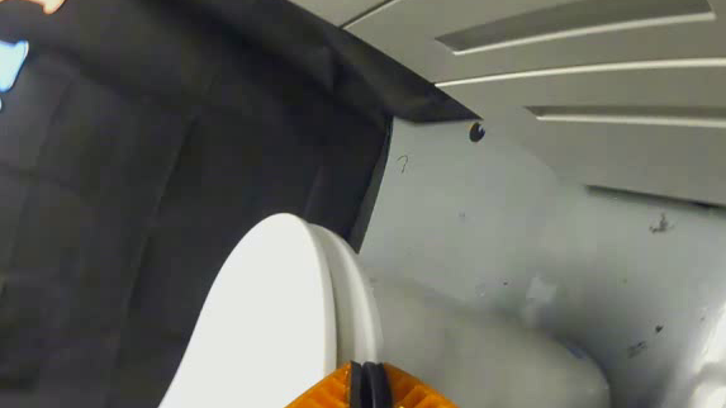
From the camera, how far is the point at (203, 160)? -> It's 103.3 cm away.
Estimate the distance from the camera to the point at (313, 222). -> It's roughly 115.6 cm from the lens.
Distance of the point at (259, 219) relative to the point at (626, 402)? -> 95.7 cm
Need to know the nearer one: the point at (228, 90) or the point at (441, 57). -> That's the point at (441, 57).
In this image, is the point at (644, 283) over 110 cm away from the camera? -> No
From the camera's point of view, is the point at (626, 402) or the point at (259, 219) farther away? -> My answer is the point at (259, 219).
